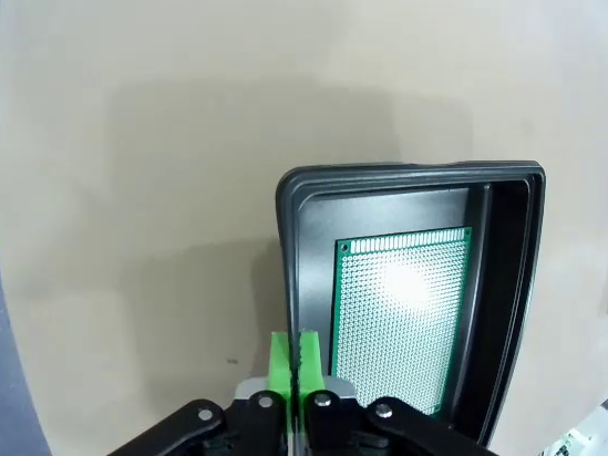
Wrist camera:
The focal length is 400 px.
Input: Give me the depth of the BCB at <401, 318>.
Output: Approximately 0.17 meters
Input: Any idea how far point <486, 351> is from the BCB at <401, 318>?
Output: Approximately 0.06 meters
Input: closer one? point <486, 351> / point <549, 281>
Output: Point <486, 351>
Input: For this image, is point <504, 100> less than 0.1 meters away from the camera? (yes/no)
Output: No
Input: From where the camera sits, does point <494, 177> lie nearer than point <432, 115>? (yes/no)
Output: Yes
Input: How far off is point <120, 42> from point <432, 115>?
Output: Approximately 0.17 meters
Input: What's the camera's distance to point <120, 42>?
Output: Approximately 0.15 meters
